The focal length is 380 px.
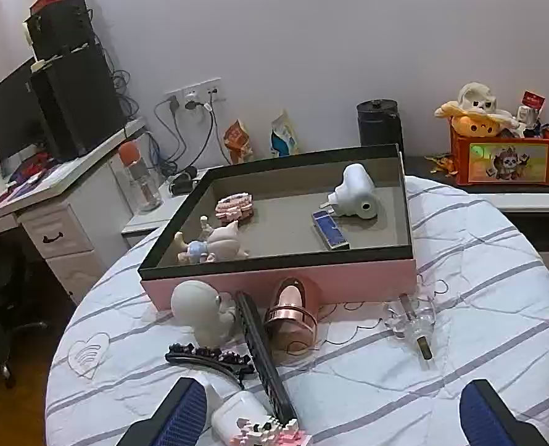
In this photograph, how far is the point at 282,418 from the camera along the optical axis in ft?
0.759

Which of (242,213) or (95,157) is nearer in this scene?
(242,213)

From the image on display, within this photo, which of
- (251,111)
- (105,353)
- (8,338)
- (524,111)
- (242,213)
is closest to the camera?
(105,353)

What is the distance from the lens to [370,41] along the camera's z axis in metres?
1.130

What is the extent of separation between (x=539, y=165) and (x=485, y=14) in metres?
0.523

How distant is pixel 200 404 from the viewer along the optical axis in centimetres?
10.3

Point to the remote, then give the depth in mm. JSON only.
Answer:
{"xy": [264, 356], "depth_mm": 275}

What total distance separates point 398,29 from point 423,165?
1.567 ft

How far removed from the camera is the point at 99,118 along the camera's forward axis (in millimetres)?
1283

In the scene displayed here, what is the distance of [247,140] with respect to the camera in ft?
4.611

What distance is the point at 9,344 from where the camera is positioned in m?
1.555

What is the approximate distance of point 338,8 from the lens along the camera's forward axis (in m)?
1.097

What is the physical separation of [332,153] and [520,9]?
3.282 ft

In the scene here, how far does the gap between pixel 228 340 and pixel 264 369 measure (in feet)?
0.313

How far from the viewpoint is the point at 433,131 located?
1.230m

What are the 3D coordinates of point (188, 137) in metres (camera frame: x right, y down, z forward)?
(-0.349, -0.347, 1.486)

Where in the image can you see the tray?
(205, 281)

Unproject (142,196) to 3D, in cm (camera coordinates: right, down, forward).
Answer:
(-48.5, -10.8, 134.6)

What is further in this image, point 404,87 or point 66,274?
point 66,274
